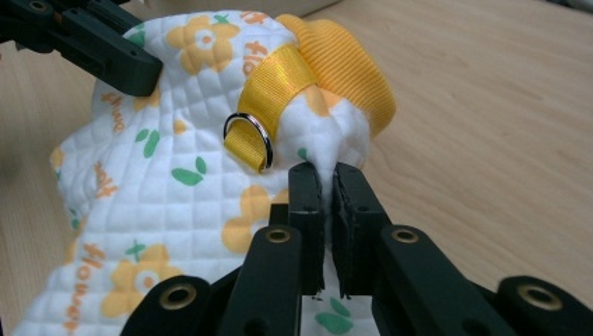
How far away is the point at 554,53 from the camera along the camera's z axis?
0.30m

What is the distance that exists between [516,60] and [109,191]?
366 millimetres

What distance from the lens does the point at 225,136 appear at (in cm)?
10.5

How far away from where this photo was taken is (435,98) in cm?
27.2

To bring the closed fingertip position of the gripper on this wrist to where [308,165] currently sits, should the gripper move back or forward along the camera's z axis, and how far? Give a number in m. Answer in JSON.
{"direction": "back", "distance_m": 0.019}

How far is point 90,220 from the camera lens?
9.8cm

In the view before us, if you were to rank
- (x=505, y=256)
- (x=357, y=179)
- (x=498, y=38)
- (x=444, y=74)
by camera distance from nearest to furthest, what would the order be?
(x=357, y=179) < (x=505, y=256) < (x=444, y=74) < (x=498, y=38)

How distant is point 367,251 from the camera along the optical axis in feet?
0.24

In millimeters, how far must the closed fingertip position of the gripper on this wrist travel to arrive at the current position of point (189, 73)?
65

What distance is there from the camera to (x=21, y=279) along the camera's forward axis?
185 millimetres

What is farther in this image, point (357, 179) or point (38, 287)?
point (38, 287)

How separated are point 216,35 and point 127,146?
5.6 centimetres

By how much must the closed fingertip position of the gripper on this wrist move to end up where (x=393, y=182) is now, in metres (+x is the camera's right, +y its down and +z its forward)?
(0.061, 0.004, 0.104)

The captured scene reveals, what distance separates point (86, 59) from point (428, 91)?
261mm

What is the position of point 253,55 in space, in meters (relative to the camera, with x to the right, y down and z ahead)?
(-0.014, -0.037, 0.099)

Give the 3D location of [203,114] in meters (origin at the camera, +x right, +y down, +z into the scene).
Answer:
(-0.035, -0.020, 0.114)

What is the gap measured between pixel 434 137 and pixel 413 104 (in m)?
0.04

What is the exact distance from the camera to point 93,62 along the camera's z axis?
116mm

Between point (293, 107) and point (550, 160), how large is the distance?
0.23 m

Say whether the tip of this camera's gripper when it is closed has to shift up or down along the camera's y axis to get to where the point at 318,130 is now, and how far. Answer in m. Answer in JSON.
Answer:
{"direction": "up", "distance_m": 0.018}

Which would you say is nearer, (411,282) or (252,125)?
(411,282)

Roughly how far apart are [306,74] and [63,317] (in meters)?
0.10

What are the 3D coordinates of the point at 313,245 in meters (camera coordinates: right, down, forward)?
(0.004, 0.019, 0.074)

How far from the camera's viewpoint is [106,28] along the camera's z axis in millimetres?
113

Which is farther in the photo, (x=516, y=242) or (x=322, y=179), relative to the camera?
(x=516, y=242)

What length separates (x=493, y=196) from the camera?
20.5cm

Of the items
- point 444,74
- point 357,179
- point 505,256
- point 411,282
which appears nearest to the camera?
point 411,282
